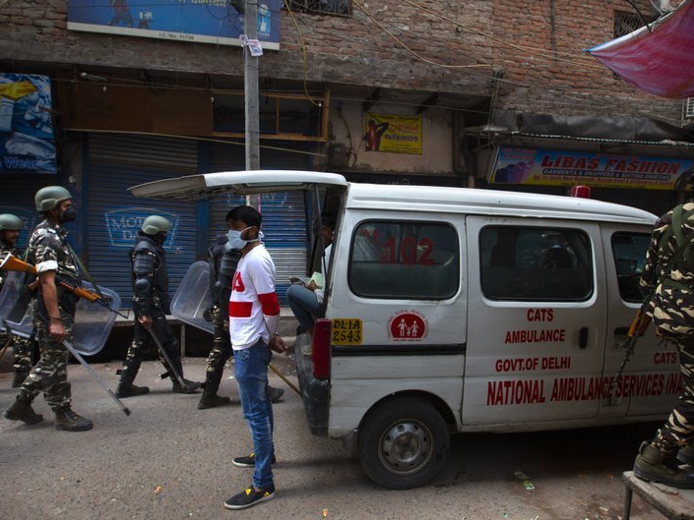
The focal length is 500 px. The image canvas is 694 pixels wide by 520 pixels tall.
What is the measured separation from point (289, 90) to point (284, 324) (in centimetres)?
411

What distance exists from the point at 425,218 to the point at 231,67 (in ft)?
19.8

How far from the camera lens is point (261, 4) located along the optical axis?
835 centimetres

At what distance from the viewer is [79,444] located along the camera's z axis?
414cm

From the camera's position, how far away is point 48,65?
305 inches

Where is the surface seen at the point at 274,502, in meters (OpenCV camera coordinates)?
(-0.47, 1.57, 3.29)

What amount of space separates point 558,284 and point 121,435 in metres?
3.74

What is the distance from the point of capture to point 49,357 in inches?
169

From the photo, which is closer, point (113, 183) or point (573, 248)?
point (573, 248)

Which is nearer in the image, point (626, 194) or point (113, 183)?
point (113, 183)

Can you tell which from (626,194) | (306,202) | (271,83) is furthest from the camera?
(626,194)

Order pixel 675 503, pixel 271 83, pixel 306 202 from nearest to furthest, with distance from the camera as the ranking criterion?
pixel 675 503
pixel 306 202
pixel 271 83

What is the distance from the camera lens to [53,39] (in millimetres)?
7693

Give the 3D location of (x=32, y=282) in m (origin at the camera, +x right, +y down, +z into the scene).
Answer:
(-2.73, 0.19, 4.46)

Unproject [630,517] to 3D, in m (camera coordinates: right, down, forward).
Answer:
(1.79, 1.63, 3.13)

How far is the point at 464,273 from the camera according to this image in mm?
3301

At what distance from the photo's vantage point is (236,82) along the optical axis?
27.7 ft

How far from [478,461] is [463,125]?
7568mm

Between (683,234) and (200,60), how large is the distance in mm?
7338

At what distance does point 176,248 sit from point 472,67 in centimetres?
633

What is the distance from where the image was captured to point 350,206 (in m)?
3.20

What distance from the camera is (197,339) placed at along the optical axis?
276 inches

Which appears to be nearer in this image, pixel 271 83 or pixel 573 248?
pixel 573 248
